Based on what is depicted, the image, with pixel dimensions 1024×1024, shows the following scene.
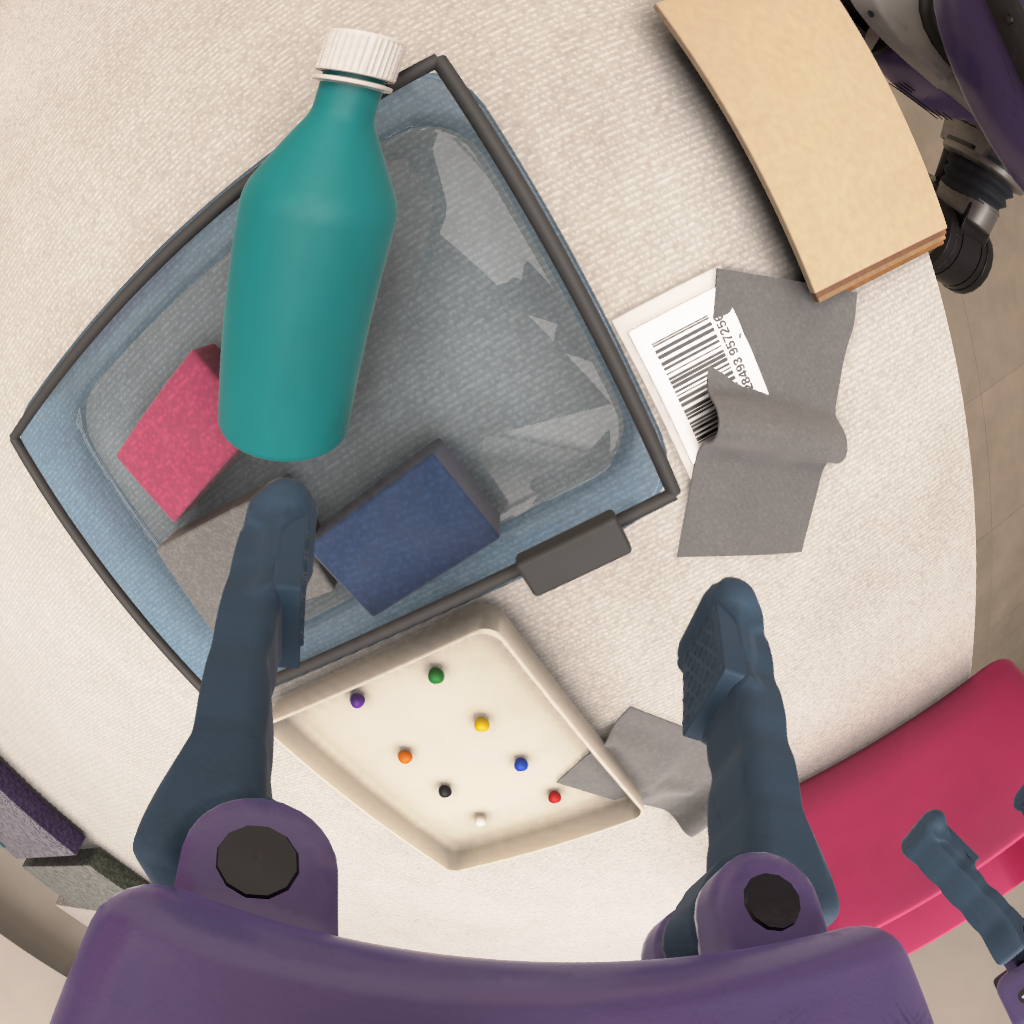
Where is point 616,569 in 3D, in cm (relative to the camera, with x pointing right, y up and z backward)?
(5.6, -3.1, -28.1)

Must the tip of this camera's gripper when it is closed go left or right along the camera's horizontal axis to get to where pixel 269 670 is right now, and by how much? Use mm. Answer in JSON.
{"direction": "left", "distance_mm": 42}

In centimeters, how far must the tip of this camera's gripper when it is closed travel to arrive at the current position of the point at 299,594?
5.8

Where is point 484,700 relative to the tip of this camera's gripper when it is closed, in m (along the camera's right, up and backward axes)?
(-0.017, -0.101, -0.183)

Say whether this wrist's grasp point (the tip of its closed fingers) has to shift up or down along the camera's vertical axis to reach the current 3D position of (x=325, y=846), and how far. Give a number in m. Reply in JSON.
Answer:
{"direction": "down", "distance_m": 0.021}

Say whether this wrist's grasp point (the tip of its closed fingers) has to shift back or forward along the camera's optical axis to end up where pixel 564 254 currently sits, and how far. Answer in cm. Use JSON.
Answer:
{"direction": "forward", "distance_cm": 3.2}

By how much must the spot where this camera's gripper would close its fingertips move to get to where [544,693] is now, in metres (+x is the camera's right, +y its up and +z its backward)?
(0.018, -0.084, -0.147)

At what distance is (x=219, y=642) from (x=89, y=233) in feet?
0.90

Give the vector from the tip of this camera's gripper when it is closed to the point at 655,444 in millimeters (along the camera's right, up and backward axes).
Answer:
(55, 42, -61)

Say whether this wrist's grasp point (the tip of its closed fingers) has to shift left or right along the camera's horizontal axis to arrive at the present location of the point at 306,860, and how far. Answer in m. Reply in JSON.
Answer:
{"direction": "left", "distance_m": 0.022}

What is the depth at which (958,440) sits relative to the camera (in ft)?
0.81

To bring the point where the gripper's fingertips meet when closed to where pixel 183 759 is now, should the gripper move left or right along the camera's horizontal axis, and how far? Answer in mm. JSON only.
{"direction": "left", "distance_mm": 42}

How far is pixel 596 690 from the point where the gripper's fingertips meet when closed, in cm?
21.4

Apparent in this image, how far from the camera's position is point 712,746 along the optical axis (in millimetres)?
100

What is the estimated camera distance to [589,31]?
16.6 cm

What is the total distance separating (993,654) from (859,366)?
2.01 m

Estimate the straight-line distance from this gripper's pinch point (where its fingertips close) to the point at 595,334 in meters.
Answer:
0.10

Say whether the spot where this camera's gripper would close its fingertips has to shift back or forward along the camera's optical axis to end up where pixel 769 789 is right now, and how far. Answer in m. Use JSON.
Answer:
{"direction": "back", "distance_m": 0.061}

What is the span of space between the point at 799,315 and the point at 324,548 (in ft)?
0.84

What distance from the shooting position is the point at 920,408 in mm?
240
